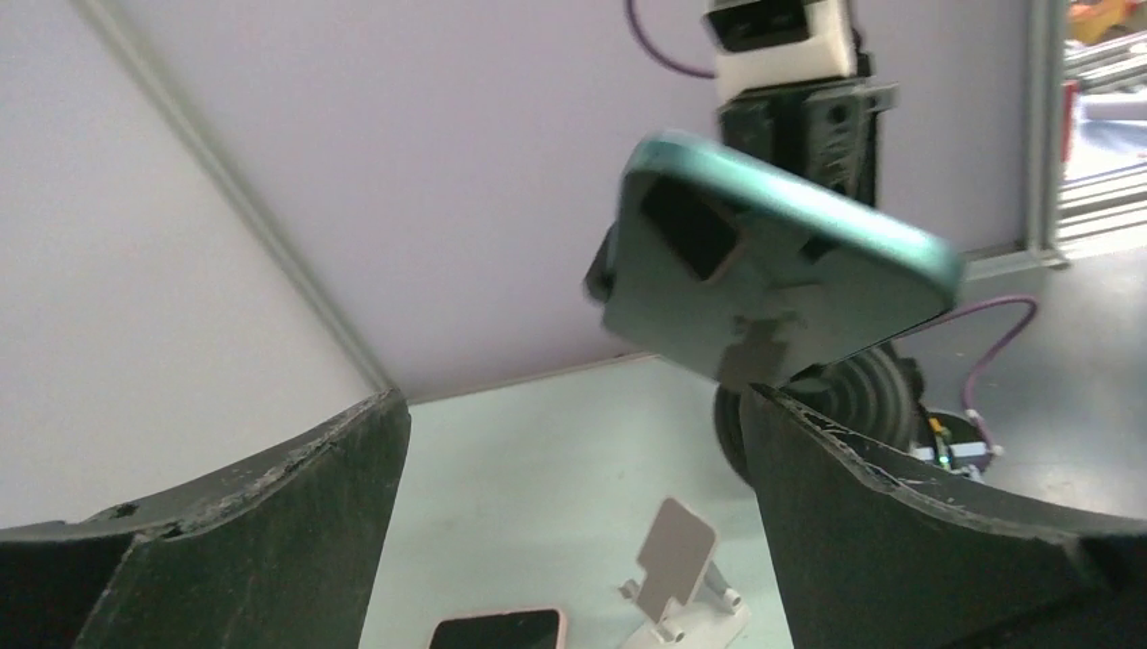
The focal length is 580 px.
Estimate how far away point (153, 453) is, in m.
0.701
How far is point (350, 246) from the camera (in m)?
0.921
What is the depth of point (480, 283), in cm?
91.8
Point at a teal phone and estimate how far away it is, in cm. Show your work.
Pixel: (754, 277)
Edge pixels: (616, 219), (892, 336)
Span in the image = sqrt((892 - 616)^2 + (336 - 219)^2) = 300 px
Real span ≈ 6.7 cm
Depth = focal length * real span / span in the image = 580 * 6.7 / 300 = 13.0 cm
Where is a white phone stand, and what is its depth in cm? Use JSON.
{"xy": [710, 602], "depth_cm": 51.3}
